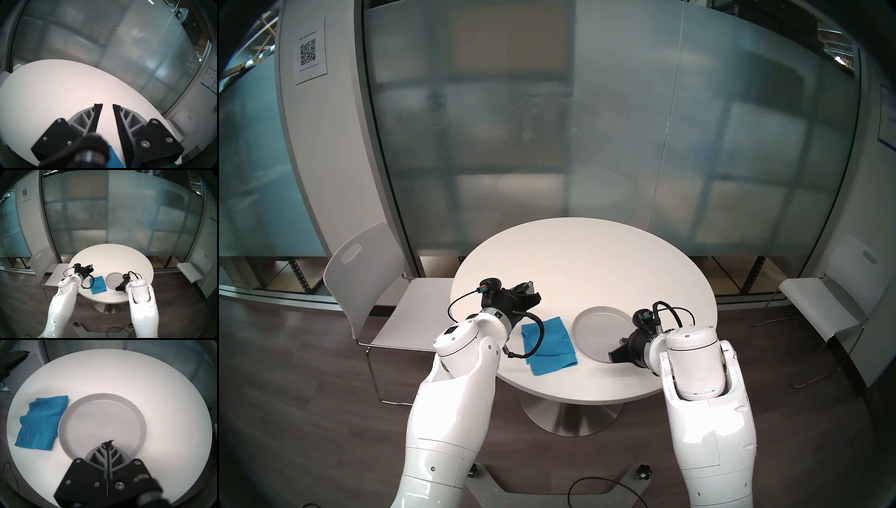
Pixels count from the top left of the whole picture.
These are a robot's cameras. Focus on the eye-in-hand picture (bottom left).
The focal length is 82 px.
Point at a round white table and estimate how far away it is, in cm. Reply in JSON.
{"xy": [105, 375], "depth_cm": 32.0}
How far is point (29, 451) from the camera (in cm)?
15.0
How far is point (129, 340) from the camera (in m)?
0.599
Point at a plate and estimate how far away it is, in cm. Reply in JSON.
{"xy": [102, 422], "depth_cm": 19.8}
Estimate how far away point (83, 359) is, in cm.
42.6
